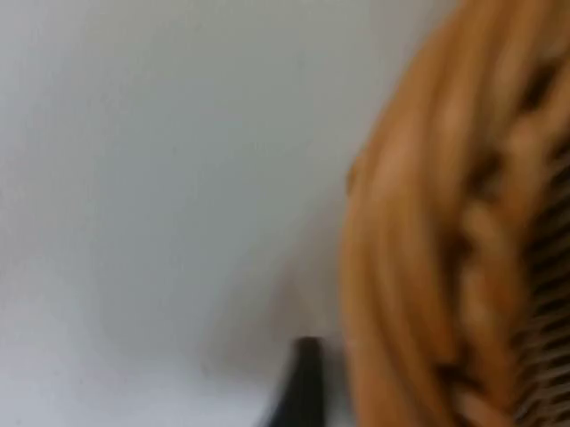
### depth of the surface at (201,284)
In this image, the depth of the surface at (201,284) is roughly 12.2 cm.

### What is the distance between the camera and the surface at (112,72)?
The z-distance from the camera to the surface at (112,72) is 10.3 cm.

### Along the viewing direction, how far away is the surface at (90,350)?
The camera sees the surface at (90,350) at a depth of 11.7 cm.

